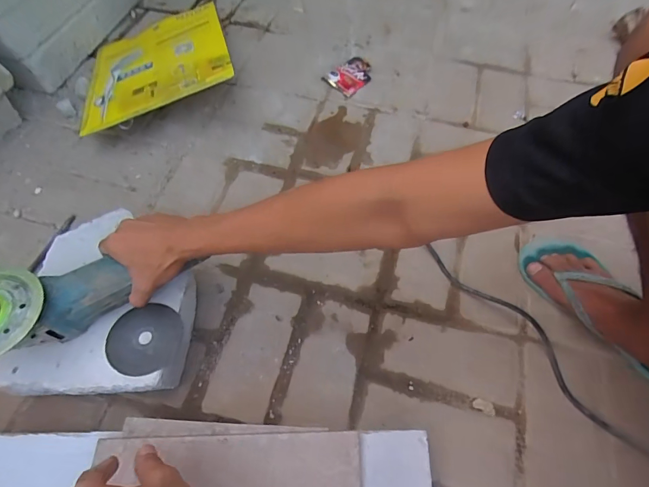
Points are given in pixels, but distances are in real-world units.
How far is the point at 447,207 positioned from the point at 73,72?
2.894ft

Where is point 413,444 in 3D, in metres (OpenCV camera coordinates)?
(0.098, 0.219, 0.395)

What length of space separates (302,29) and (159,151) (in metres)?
0.455

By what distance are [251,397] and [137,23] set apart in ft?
2.945

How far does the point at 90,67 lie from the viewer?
2.645 ft

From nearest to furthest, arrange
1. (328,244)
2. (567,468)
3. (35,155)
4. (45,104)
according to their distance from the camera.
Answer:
1. (328,244)
2. (567,468)
3. (35,155)
4. (45,104)

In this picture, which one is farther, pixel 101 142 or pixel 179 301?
pixel 101 142

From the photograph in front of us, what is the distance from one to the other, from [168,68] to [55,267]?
413 mm

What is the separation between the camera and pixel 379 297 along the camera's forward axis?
0.565 m

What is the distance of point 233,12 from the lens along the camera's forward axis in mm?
913

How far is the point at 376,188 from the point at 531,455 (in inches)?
15.87

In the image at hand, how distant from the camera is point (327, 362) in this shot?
1.713 feet

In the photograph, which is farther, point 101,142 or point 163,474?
point 101,142

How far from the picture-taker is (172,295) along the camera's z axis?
1.627 ft

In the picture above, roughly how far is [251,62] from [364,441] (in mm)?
784

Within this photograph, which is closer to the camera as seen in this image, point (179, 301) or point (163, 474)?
point (163, 474)

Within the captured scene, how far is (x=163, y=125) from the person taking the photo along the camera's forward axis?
74.6 centimetres

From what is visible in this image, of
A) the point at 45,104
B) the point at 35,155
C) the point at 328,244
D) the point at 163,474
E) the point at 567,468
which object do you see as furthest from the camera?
the point at 45,104

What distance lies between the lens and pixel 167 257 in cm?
42.2

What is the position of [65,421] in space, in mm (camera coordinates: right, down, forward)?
(-332, 230, 493)

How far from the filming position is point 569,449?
447 mm

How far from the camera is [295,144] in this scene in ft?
2.342

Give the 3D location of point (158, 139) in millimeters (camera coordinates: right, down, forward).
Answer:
(-319, -201, 729)
